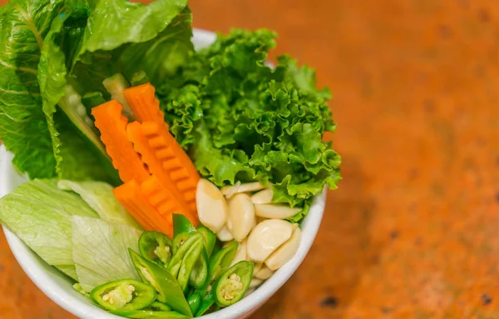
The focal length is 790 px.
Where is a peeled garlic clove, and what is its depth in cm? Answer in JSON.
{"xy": [210, 206], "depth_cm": 31.1}
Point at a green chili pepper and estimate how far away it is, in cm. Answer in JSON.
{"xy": [124, 295], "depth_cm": 29.0}
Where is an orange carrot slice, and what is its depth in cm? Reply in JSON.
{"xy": [173, 161], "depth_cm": 31.5}
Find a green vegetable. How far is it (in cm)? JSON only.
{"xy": [253, 118], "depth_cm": 32.0}
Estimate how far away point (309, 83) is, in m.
0.341
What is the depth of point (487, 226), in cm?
38.7
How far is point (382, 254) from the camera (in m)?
0.380
